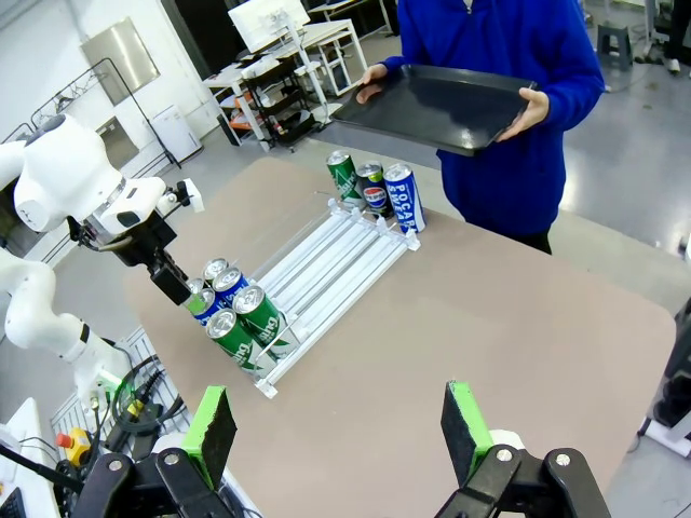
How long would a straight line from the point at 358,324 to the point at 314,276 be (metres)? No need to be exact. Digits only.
0.15
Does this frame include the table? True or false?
true
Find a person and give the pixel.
518,55
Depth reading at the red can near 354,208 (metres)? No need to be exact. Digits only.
no red can in this image
